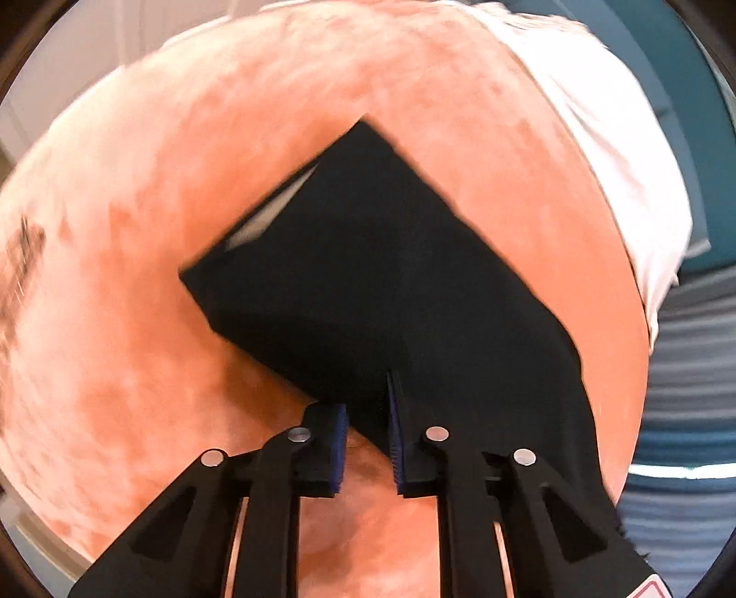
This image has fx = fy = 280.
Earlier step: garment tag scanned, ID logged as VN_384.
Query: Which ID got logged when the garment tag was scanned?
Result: The garment tag ID was logged as VN_384.
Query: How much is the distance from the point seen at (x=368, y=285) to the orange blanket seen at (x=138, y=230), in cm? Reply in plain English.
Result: Around 14.3 cm.
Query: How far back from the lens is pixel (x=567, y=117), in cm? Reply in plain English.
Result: Roughly 57.1 cm.
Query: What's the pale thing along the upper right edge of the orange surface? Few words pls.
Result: a white or pale pink cloth
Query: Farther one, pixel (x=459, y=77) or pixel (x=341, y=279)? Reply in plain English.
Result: Pixel (x=459, y=77) lies farther out.
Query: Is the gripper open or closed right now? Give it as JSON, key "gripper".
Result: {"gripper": "open"}
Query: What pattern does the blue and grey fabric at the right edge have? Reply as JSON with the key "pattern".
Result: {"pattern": "stripes"}
